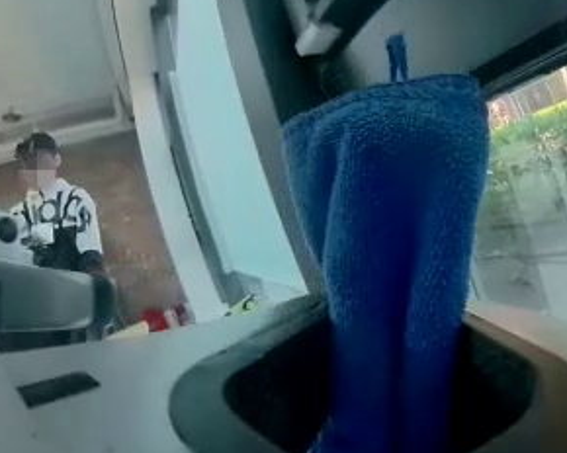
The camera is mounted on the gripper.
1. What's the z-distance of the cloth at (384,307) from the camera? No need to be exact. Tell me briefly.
I'd estimate 81 mm.
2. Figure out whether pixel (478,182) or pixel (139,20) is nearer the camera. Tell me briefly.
Going with pixel (478,182).
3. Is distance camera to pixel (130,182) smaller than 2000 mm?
nope
